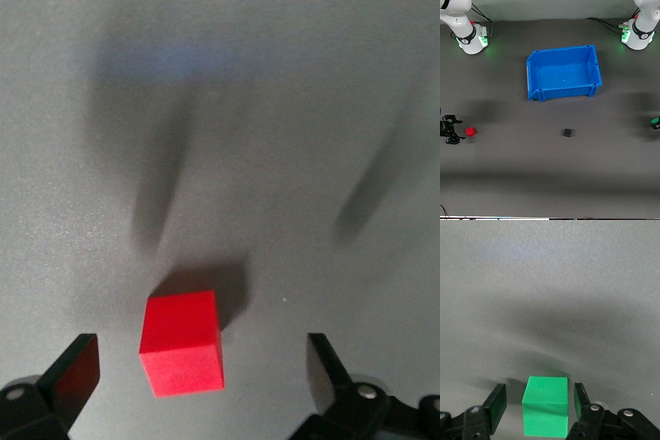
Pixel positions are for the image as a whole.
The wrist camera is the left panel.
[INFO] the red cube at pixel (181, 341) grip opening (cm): 3.5
